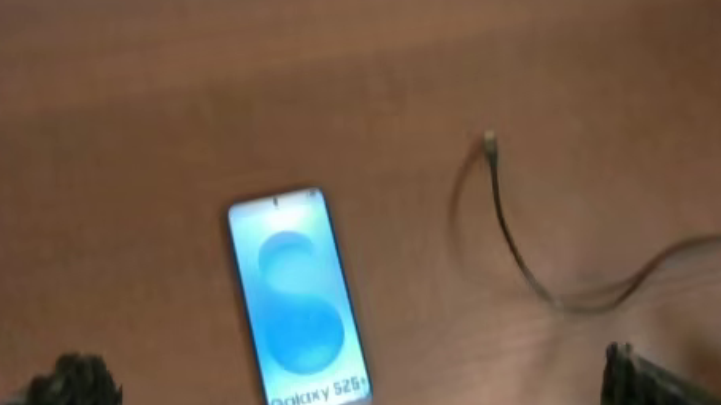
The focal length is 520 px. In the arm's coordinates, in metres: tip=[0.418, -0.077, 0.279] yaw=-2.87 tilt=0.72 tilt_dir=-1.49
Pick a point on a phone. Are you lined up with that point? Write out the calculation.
Phone: at (308, 351)
Going straight down, the gripper lands at: (291, 341)
Error right in the picture: about 0.013 m
Error up in the picture: about -0.007 m
Picture right, in the arm's axes = (cos(yaw), sin(yaw)) = (cos(-2.87), sin(-2.87)) = (-0.963, -0.268)
Picture up, in the arm's axes = (-sin(yaw), cos(yaw)) = (0.268, -0.963)
Move = error right * picture right + error up * picture up = 0.013 * (-0.963, -0.268) + (-0.007) * (0.268, -0.963) = (-0.014, 0.003) m
Target = tip + move = (0.418, -0.077) + (-0.014, 0.003) = (0.404, -0.074) m
Length of the move = sqrt((-0.014)^2 + 0.003^2) = 0.014 m
Lined up (within 0.02 m)? 0.014 < 0.02, so yes
